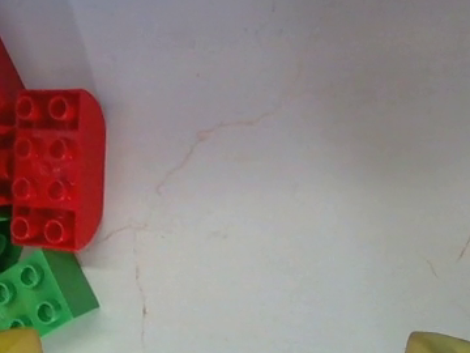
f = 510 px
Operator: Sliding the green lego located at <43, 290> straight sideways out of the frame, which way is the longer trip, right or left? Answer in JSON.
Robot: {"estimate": "right"}
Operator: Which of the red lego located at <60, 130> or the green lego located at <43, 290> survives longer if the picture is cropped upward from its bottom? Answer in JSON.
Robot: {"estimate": "the red lego"}
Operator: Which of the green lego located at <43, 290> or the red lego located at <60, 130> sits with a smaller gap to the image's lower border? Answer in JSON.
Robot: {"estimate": "the green lego"}
